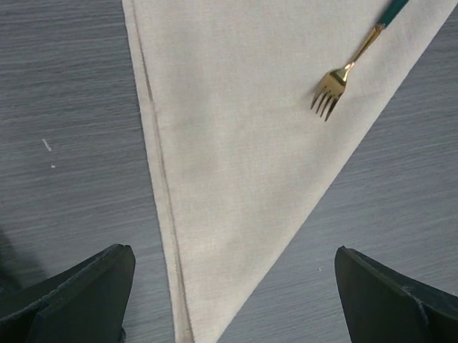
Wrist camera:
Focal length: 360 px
Depth-wise, along the approach, the beige napkin at pixel x=229, y=65 lies in front of the fingers by 211 millimeters.
For the fingertips to be even with the fork at pixel x=329, y=89, the arm must advance 216 millimeters.
In the left-right direction, the fork at pixel x=329, y=89 is displaced from the claw by 87 millimeters right.
